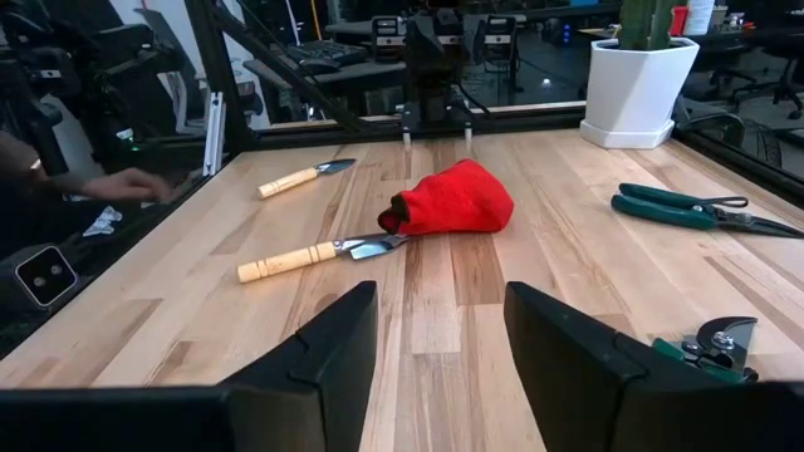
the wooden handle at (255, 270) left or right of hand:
left
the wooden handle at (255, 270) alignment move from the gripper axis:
left: 15.7 centimetres, down: 11.8 centimetres
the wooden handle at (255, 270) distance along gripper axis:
24.7 centimetres
